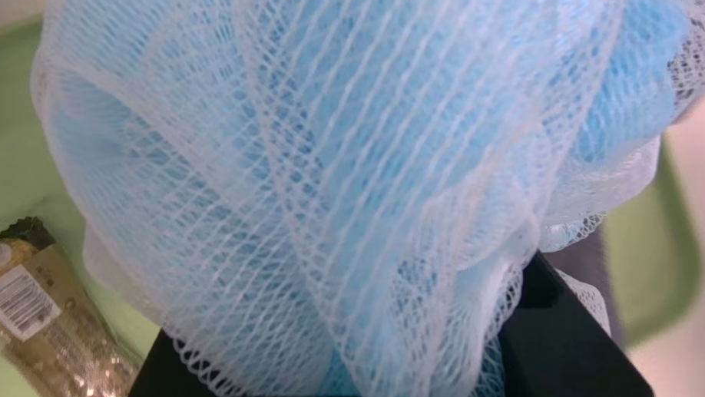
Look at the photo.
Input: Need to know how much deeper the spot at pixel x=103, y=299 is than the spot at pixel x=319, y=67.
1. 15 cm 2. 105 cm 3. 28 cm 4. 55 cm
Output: 1. 15 cm
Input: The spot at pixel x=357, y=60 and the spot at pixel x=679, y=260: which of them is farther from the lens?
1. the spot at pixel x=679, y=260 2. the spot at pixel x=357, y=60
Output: 1. the spot at pixel x=679, y=260
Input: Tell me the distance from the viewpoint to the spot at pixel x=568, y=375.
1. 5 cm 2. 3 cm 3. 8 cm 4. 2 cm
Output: 3. 8 cm
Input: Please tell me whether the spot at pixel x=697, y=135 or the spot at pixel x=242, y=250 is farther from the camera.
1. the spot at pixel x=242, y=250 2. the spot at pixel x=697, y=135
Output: 2. the spot at pixel x=697, y=135
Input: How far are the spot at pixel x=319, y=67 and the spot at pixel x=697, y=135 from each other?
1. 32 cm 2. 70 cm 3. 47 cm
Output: 1. 32 cm
